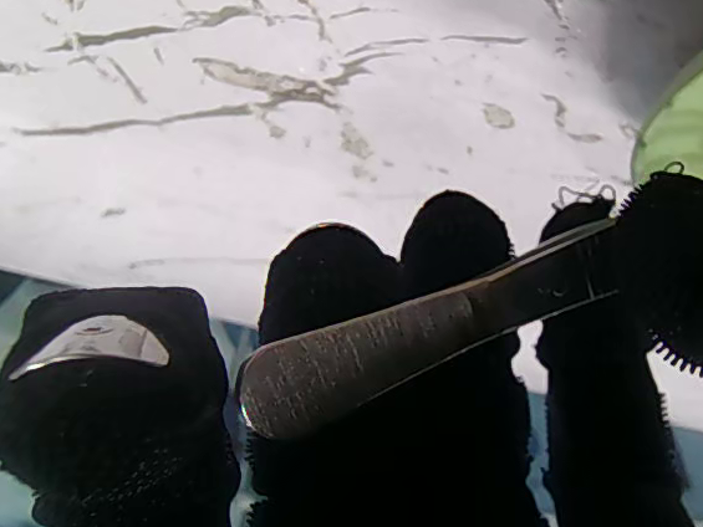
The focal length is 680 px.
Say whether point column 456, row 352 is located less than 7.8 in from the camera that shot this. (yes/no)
yes
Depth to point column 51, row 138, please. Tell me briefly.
The distance from the camera to point column 51, row 138 is 23.0 cm.
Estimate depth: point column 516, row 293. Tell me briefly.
Point column 516, row 293 appears at a camera distance of 10.1 cm.
